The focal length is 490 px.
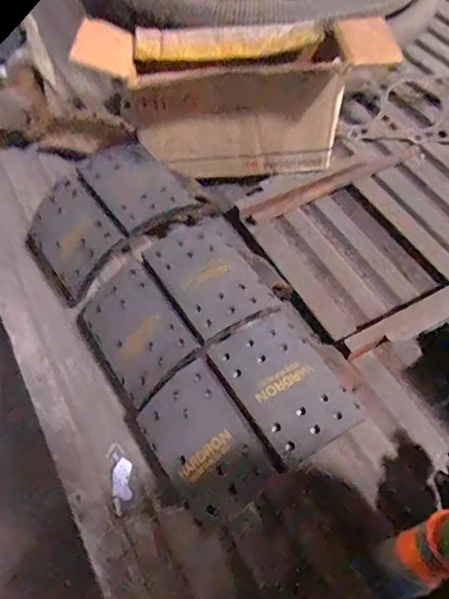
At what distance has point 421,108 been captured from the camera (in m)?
1.232

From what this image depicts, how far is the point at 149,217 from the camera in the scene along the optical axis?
82.4 centimetres

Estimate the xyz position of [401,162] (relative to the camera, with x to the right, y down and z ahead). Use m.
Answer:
(0.410, -0.316, 1.142)

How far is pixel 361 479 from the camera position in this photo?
0.753 m

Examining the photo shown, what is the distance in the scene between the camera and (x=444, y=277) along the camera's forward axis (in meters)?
0.950

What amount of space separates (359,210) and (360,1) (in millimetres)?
740

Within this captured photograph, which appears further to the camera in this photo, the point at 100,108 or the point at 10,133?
the point at 100,108

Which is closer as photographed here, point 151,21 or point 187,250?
point 187,250

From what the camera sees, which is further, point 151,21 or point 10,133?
point 151,21

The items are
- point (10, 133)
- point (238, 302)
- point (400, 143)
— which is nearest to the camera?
point (238, 302)

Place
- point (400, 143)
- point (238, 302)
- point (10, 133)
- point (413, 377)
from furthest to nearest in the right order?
point (400, 143), point (10, 133), point (413, 377), point (238, 302)

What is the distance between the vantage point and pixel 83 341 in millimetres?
884

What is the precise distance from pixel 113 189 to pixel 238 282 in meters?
0.290

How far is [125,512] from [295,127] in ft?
2.472

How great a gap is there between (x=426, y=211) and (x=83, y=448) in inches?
32.44

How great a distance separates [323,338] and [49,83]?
80.9cm

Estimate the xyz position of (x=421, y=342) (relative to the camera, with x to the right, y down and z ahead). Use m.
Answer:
(0.343, 0.075, 0.850)

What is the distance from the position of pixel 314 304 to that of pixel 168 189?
0.335 meters

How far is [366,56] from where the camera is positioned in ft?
3.113

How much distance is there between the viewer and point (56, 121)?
3.681 feet

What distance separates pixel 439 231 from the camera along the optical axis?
99.9 cm

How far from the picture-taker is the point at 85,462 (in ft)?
2.470

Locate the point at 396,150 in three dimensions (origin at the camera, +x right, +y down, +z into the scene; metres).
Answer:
(0.400, -0.348, 1.154)
